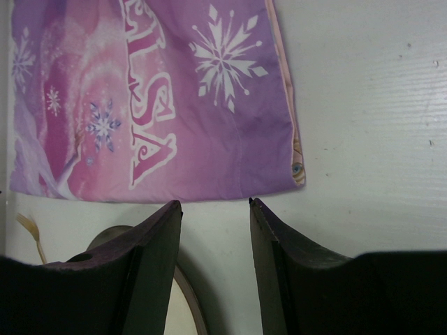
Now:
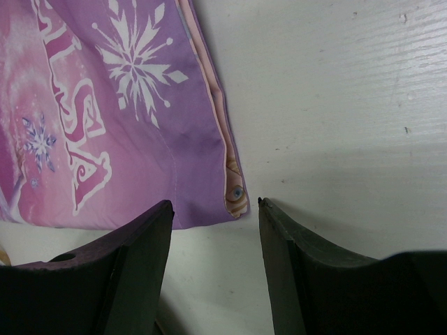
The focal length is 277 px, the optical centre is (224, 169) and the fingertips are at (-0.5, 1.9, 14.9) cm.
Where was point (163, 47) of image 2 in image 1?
[252, 48]
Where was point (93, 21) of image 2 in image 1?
[194, 24]
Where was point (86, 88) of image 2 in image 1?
[162, 80]
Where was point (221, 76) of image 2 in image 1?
[292, 77]
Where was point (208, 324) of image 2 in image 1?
[239, 294]
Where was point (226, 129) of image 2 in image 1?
[293, 117]
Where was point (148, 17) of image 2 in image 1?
[241, 24]
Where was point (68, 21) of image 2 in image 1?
[168, 22]
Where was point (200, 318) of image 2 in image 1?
[232, 289]
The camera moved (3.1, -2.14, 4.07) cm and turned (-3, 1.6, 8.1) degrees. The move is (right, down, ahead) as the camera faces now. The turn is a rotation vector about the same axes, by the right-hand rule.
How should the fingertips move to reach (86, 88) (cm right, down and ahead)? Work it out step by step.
Match in image 1: (162, 80)
Lens distortion: small
Without the rotation = (162, 80) rotated by (3, -1.6, -8.1) degrees = (139, 74)
Parallax in x = 139 - 86 = 53 px
Pixels from centre = 139 - 224 = -85 px
Depth = (focal length * move right - pixels from centre * move ahead) / parallax = (277 * 3.1 - (-85) * 4.07) / 53 = (858.7 - (-345.95)) / 53 = 1204.65 / 53 = 22.7 cm
Right of the camera: about -11.5 cm
Down from the camera: about -6.7 cm
Offset = (right, down, depth) - fingertips = (-11.5, -6.7, 22.7) - (-0.5, 1.9, 14.9) = (-11.0, -8.6, 7.8) cm
Between the fingers? no
